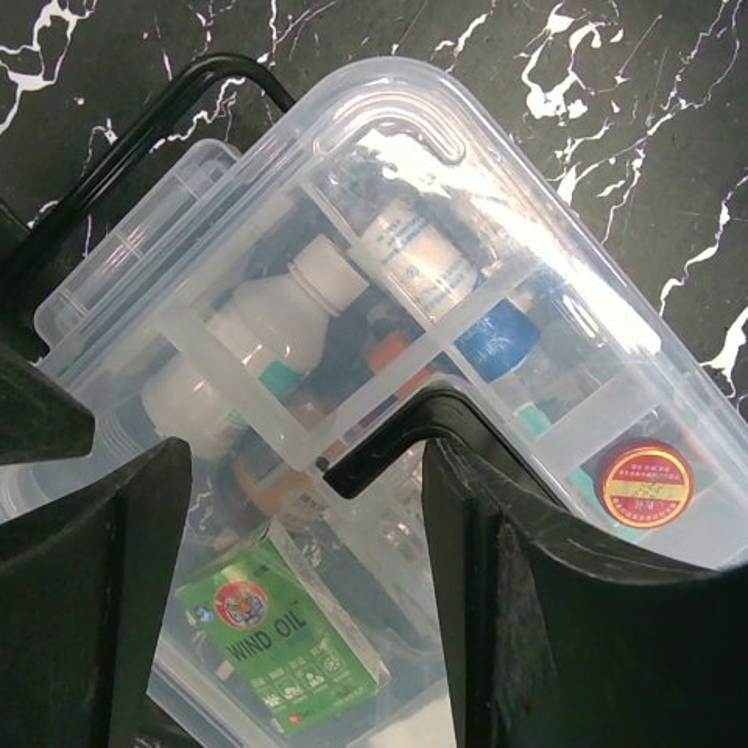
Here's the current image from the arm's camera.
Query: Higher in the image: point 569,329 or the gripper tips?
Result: point 569,329
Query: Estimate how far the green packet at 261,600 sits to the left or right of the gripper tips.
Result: left 14 mm
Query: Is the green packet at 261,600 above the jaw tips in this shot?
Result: no
